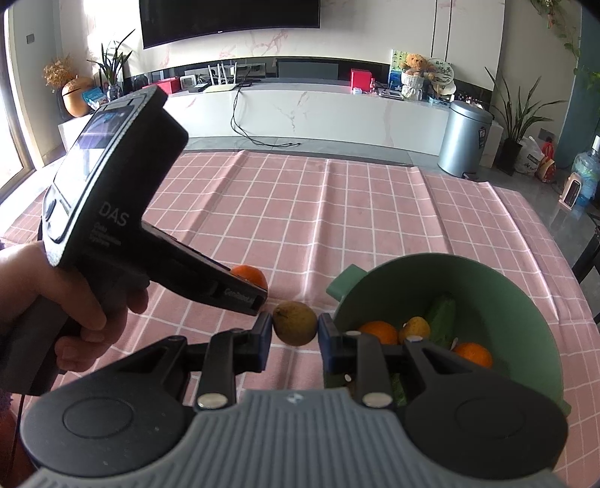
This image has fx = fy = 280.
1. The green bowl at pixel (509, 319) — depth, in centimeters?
I'd estimate 19.5cm.
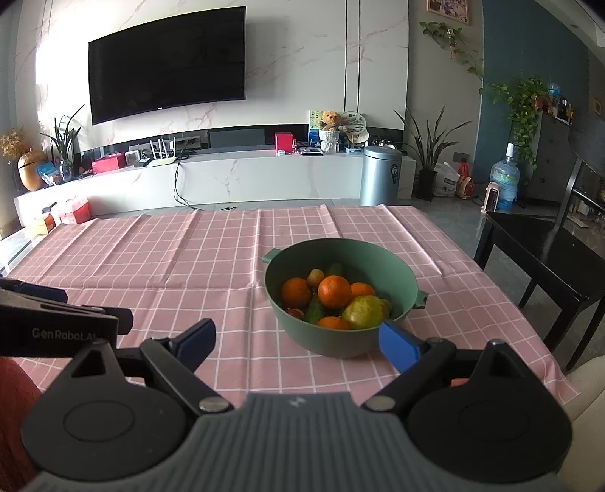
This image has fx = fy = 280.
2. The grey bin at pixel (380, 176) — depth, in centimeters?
I'd estimate 162.4cm.
